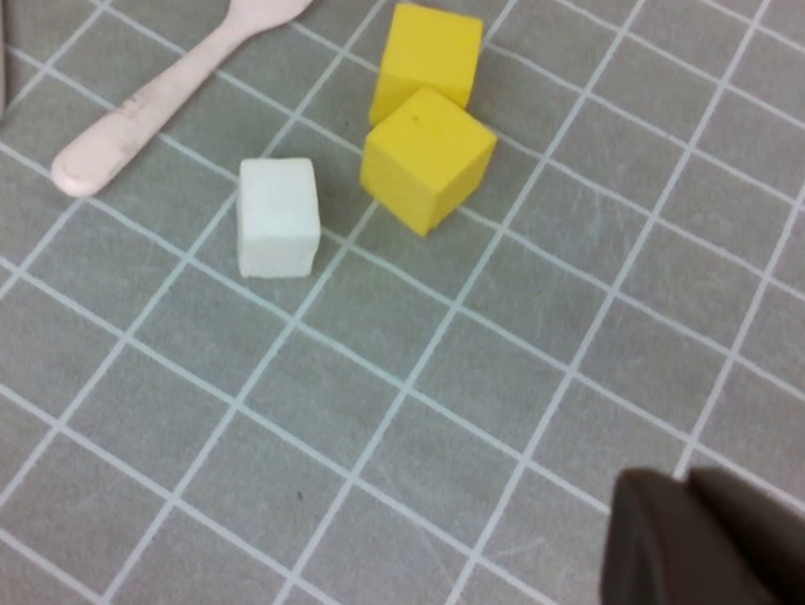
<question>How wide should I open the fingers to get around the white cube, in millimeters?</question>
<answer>29 millimetres</answer>
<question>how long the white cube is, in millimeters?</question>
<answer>46 millimetres</answer>
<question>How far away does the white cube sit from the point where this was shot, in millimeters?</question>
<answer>335 millimetres</answer>
